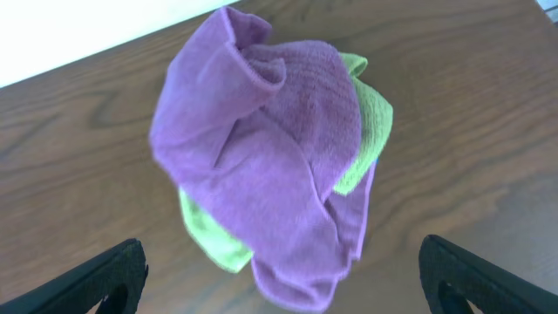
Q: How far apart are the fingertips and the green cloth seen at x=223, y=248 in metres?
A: ~0.168 m
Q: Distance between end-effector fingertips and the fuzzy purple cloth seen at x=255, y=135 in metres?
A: ~0.144 m
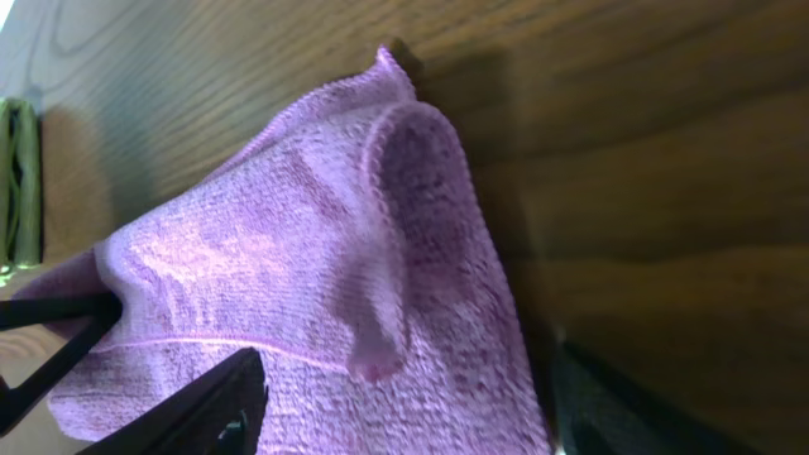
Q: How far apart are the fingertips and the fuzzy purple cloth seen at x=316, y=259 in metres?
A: ~0.045 m
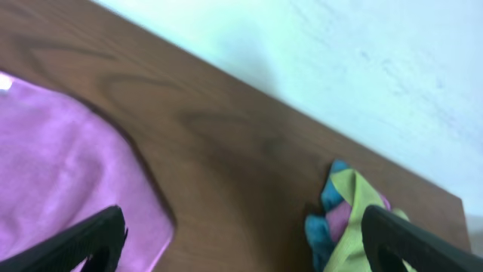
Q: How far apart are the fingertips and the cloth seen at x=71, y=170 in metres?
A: ~0.247 m
